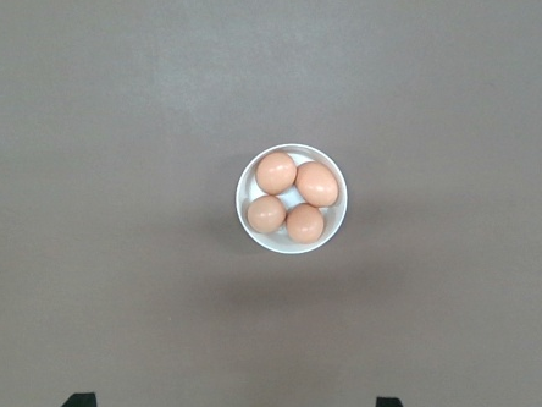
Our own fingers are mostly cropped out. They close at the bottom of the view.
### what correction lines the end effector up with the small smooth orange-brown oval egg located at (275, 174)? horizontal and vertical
1.8 cm right, 8.3 cm up

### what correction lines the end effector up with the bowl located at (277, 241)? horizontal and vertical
2.1 cm right, 1.0 cm up

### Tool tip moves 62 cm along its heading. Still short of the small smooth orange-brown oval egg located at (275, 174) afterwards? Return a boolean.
false

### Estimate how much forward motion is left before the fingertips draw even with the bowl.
36.2 cm

